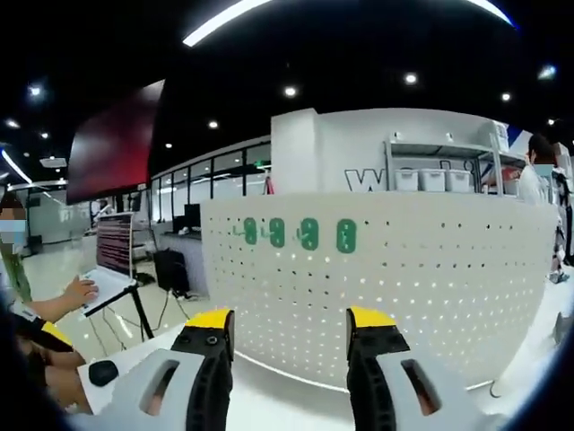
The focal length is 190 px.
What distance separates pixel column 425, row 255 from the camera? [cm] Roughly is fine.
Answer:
I'd say 19 cm.
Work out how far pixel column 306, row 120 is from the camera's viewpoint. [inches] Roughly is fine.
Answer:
97 in, roughly.
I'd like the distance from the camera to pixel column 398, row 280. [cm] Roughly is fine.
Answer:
Estimated at 21 cm.
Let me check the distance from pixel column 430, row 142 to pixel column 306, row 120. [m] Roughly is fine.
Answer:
roughly 1.72 m
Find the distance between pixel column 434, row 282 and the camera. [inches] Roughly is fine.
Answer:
Somewhere near 7 in.
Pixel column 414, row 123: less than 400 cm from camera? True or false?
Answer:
True
